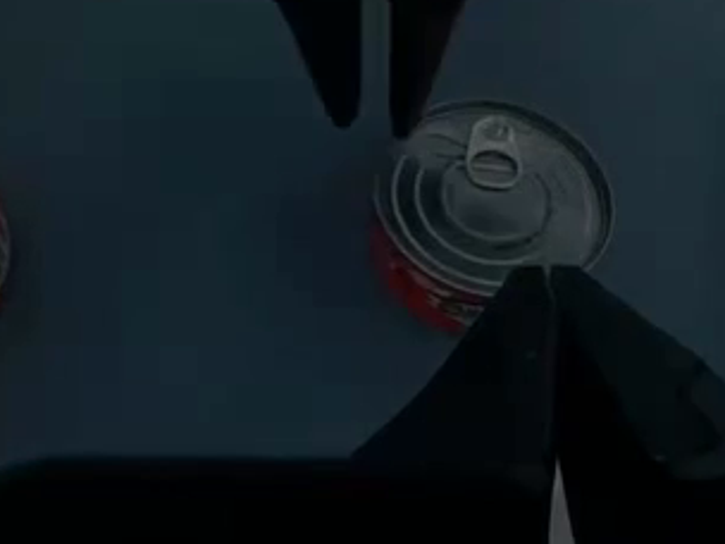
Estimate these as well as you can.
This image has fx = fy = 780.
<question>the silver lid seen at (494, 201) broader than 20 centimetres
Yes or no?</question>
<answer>No</answer>
